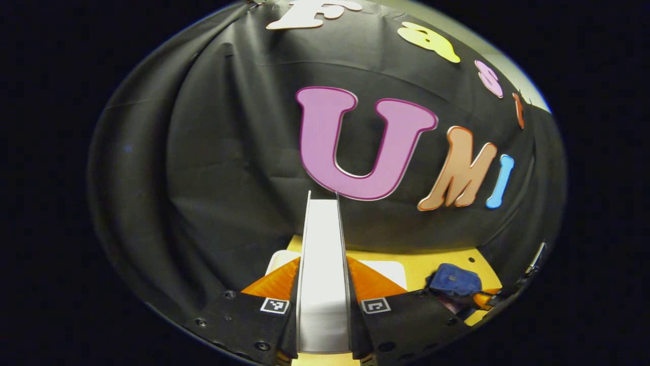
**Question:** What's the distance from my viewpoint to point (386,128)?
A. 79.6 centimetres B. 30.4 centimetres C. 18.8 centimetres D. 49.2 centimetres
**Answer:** B

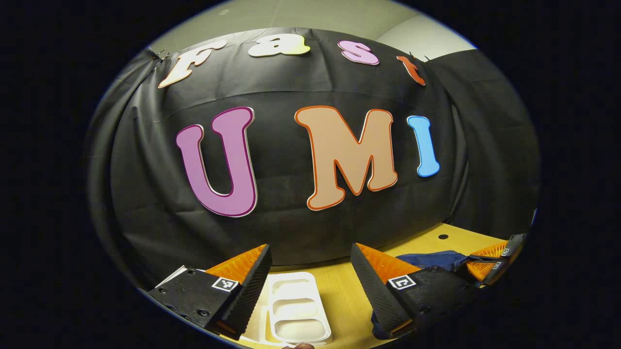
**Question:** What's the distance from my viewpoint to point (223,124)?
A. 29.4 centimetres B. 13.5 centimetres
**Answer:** A

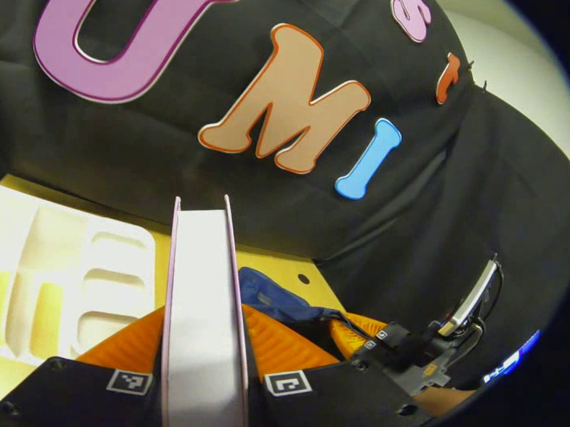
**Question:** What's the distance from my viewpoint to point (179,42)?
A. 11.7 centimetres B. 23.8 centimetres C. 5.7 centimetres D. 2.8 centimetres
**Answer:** B

